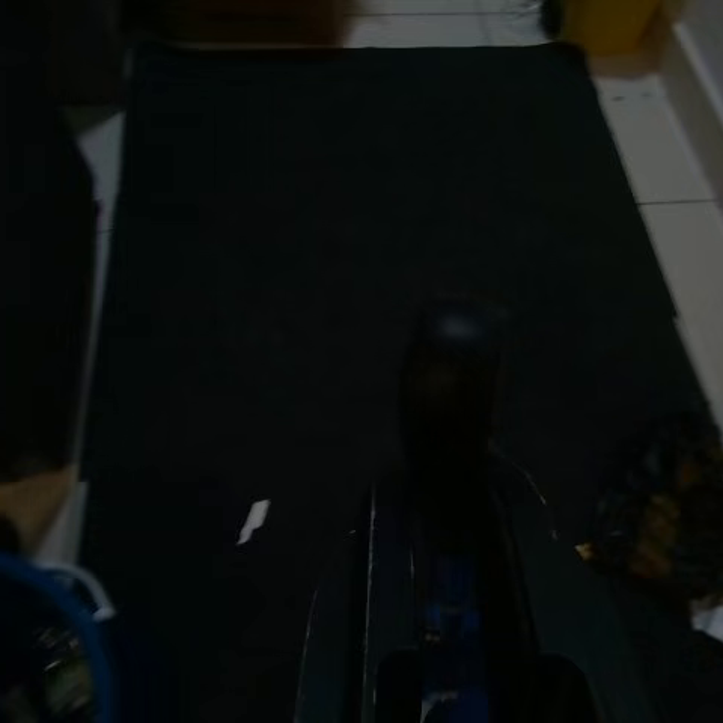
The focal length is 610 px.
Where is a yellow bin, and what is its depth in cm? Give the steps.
Location: (604, 26)
Endpoints: (562, 27), (646, 27)
Apparent size = 646 - 562 = 84 px
True size: about 15.5 cm
Depth = focal length * true size / apparent size = 610 * 15.5 / 84 = 112.6 cm
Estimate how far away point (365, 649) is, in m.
0.065
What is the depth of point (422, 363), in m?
0.081
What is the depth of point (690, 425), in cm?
76.2
